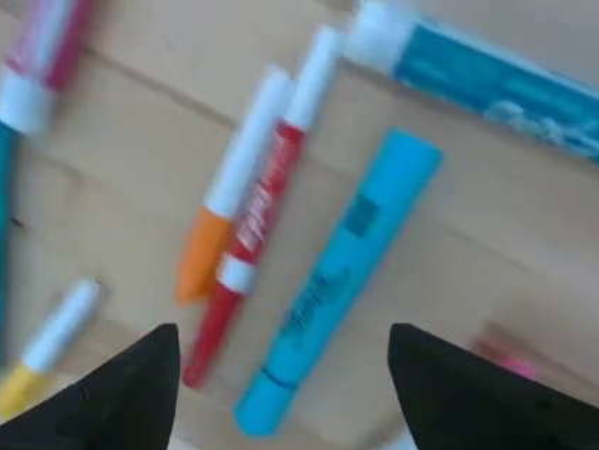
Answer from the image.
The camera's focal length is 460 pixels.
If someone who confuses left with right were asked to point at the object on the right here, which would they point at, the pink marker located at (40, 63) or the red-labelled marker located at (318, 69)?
the pink marker
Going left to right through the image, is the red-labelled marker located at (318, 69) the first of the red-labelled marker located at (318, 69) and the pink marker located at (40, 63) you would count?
no
